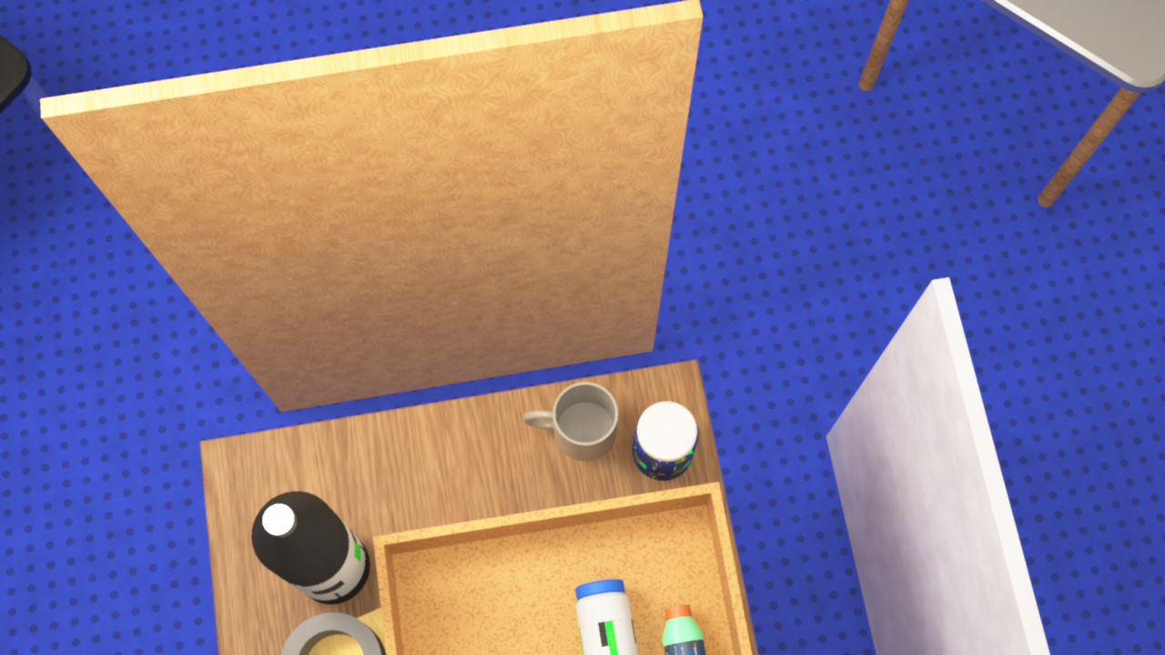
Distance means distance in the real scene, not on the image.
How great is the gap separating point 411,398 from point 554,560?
2.565 ft

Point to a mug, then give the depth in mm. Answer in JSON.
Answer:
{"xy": [581, 421], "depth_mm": 1718}

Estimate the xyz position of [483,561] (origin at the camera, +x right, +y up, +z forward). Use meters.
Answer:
(-0.117, -0.277, 1.667)

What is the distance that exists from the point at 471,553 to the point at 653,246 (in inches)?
20.40

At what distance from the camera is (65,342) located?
2.422 m

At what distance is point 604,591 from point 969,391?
1.546 ft

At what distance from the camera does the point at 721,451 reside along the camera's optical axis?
7.740 feet

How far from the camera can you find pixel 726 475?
2.347m

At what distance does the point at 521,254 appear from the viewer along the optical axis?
1882 millimetres

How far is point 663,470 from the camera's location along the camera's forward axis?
1.640 metres

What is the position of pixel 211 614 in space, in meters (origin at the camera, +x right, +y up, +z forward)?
(-0.599, -0.464, 2.278)

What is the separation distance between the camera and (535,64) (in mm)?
1401

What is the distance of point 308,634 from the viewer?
1.597 meters

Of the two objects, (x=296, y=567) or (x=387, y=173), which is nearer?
(x=296, y=567)

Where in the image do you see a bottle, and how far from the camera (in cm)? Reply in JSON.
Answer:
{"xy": [682, 632], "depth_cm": 159.5}

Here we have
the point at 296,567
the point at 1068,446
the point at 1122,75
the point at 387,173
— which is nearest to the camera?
the point at 296,567

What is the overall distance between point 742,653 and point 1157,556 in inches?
41.80

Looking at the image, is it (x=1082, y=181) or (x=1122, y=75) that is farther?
(x=1082, y=181)

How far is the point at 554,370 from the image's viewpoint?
7.887 feet
